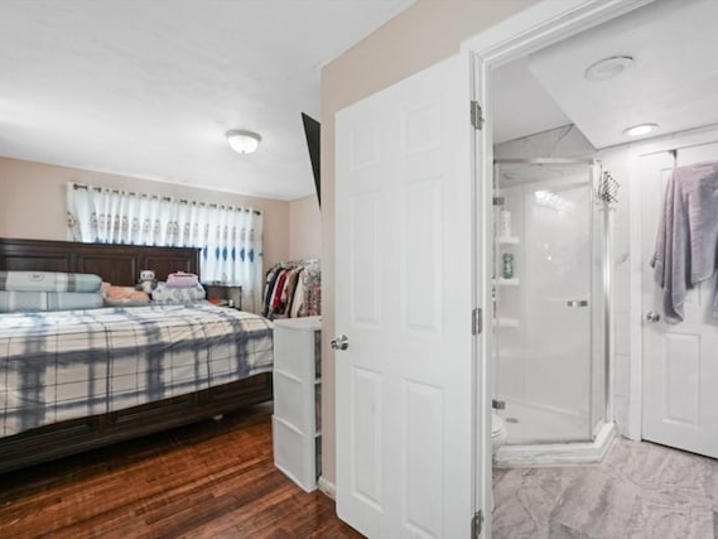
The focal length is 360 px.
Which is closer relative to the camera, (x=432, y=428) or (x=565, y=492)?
(x=432, y=428)

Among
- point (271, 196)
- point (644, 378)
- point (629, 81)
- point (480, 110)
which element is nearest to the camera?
point (480, 110)

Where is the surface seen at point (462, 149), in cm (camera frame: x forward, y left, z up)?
(128, -37, 42)

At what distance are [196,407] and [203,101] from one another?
219 centimetres

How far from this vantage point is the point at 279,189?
17.2ft

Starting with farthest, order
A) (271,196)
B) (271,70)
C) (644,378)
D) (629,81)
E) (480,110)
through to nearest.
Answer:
(271,196)
(644,378)
(271,70)
(629,81)
(480,110)

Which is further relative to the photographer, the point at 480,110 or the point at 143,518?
the point at 143,518

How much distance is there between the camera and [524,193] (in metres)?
2.91

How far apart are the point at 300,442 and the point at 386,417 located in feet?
2.62

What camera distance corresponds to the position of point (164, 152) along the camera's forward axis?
360cm

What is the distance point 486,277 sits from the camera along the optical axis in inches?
51.4

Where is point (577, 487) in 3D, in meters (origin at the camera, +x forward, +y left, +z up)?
(1.99, -1.22, -1.21)

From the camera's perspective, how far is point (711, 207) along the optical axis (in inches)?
86.7

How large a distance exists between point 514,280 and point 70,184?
4670 millimetres

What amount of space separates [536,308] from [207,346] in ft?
8.65

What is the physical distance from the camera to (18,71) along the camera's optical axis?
2.18 metres

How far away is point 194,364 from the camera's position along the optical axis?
2704 millimetres

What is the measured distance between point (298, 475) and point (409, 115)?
1.99 meters

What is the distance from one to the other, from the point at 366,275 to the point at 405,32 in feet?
3.50

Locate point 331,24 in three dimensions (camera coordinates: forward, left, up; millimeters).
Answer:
(1703, 127, 1142)

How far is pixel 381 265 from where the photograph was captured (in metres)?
1.54

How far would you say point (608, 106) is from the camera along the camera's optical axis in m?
2.03
